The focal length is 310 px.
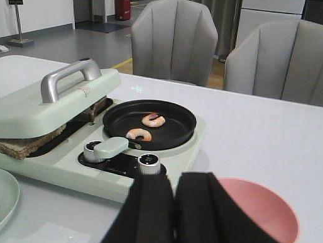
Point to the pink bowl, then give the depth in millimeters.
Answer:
(263, 215), 420 millimeters

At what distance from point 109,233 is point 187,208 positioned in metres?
0.024

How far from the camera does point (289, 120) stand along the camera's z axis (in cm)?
75.3

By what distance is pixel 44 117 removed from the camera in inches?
16.88

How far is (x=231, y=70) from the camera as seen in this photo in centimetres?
125.4

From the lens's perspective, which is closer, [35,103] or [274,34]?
[35,103]

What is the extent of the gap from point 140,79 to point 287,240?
689 mm

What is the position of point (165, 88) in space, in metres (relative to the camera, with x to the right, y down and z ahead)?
(0.010, -0.099, 0.908)

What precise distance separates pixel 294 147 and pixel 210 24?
1.213m

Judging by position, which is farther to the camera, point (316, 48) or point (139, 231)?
point (316, 48)

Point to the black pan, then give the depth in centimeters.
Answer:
(172,128), 56.5 centimeters

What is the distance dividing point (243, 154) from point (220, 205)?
0.535m

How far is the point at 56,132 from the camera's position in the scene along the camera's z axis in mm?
497

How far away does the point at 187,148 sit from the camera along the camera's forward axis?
495 millimetres

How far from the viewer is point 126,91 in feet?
2.842

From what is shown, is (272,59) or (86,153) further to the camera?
(272,59)

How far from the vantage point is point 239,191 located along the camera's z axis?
0.432 metres

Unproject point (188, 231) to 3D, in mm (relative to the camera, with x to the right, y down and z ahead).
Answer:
(7, 29, 82)

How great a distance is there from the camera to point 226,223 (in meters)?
0.079
